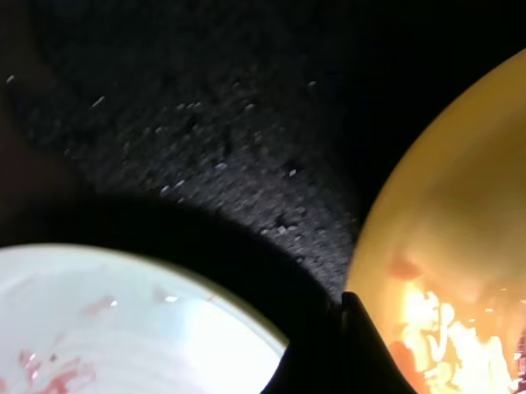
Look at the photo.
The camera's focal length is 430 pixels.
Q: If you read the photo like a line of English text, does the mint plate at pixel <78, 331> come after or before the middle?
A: before
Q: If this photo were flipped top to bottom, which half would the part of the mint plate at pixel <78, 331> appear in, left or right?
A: left
